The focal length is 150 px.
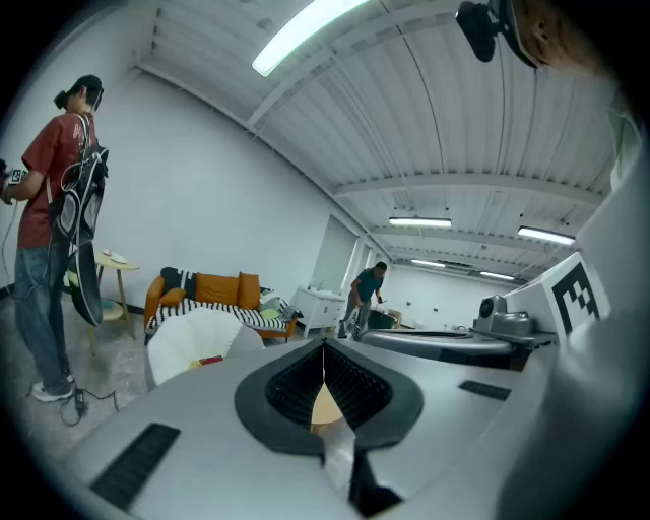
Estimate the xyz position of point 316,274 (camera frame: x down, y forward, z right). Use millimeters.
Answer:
(291, 3262, -190)

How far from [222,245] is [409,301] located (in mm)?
5742

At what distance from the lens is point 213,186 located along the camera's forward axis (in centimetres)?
157.3

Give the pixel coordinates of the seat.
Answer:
[188,339]

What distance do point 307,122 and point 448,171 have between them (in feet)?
6.66

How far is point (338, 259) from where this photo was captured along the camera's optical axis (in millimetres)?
3842

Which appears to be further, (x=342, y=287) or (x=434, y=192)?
(x=342, y=287)

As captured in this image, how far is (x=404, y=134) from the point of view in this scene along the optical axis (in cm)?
138.8

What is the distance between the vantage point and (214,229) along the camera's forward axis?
1.68 m

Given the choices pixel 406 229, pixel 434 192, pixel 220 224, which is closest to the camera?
pixel 220 224

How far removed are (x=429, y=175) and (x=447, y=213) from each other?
1184 mm

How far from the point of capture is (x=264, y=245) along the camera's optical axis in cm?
224.5

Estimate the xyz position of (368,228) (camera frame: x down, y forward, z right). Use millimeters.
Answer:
(-952, 4218, 1228)

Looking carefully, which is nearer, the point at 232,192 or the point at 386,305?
the point at 232,192

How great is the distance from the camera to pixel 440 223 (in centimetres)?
234.5

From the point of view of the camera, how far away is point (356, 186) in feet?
8.56

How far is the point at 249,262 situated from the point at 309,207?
1.50m

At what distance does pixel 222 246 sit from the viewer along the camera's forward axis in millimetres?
1789

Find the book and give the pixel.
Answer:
[211, 361]
